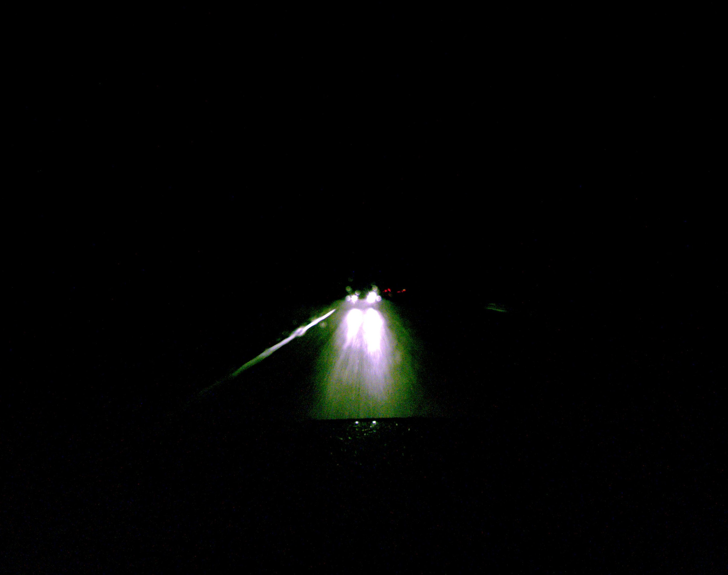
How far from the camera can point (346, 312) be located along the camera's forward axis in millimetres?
18448

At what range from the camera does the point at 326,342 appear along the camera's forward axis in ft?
27.2

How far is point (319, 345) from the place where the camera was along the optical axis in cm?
785

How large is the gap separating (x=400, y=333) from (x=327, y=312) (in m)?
8.11

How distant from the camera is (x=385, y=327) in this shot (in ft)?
35.4

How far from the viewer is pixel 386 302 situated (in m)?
27.7

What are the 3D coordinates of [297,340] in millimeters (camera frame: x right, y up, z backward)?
(-2298, -1708, -8680)

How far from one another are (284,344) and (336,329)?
3205 millimetres

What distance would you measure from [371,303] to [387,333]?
14979mm

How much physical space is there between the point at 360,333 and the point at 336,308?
36.0ft

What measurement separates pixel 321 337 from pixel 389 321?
456 centimetres

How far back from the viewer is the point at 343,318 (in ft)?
48.1

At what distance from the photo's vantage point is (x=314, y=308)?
18.2 m

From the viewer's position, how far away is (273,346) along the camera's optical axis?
707 cm

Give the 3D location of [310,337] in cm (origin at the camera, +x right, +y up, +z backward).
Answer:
(-196, -168, -917)

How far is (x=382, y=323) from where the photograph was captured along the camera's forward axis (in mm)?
12261

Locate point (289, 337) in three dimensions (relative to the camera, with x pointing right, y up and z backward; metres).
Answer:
(-2.53, -1.58, -8.51)
